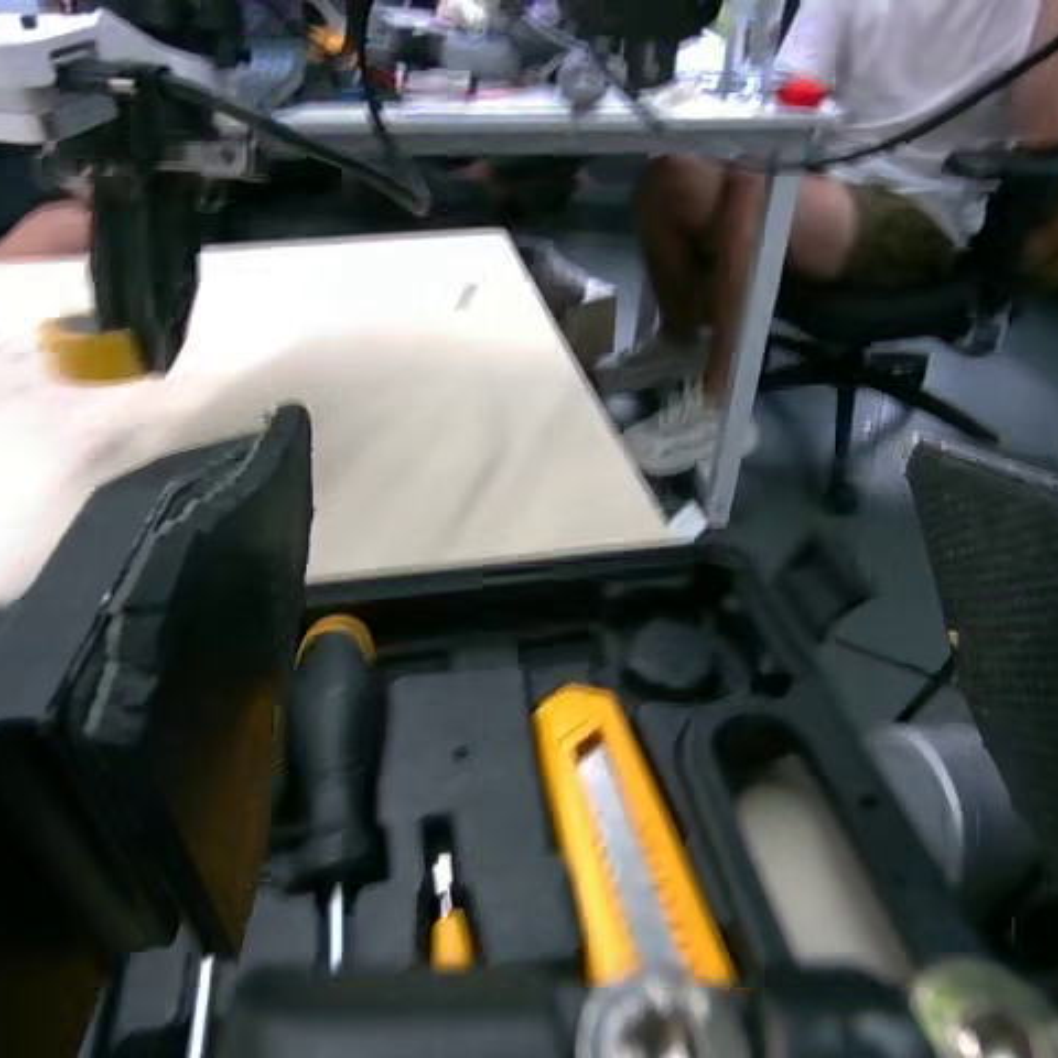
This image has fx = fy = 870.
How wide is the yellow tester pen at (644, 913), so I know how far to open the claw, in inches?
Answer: Somewhere near 1.1 inches.
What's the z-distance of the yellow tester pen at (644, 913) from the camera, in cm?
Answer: It's roughly 19.2 centimeters from the lens.
